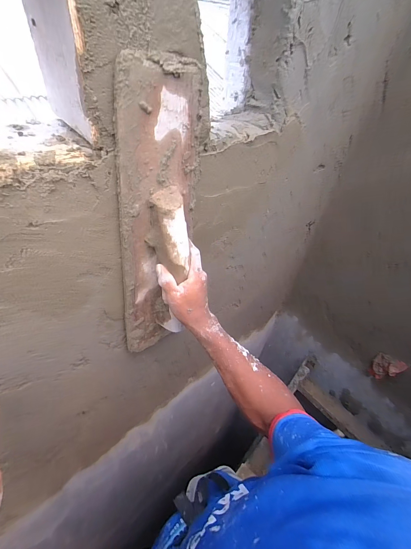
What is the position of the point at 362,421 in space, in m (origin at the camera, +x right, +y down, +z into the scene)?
(0.657, 0.616, 1.112)

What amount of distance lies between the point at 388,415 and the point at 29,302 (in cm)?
124.6

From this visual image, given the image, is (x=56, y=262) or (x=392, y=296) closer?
(x=56, y=262)

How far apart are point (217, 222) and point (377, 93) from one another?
50.9cm

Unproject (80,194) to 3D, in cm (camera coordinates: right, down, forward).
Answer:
(-14.5, -9.3, 30.9)

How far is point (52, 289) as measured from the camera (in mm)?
349

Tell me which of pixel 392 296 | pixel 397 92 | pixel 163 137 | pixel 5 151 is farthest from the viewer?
pixel 392 296

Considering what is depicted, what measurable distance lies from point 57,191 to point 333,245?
32.20 inches

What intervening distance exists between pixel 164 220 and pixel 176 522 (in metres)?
0.526

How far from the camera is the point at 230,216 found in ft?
1.747

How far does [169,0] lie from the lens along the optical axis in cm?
26.3

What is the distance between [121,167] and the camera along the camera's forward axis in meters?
0.313

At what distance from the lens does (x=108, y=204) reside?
337 mm

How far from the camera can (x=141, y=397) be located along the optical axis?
75.8 cm

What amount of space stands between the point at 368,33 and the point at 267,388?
2.254ft

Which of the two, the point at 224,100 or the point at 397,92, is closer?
the point at 224,100

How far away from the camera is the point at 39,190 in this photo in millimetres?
277

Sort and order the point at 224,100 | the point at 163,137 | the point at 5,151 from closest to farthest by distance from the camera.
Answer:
the point at 5,151 < the point at 163,137 < the point at 224,100

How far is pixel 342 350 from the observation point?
1.032 metres

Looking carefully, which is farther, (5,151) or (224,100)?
(224,100)

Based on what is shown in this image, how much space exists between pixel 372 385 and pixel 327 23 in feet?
3.588

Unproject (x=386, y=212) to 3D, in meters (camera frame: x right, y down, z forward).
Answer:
(0.492, -0.168, 0.721)

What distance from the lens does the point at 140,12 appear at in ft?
0.824
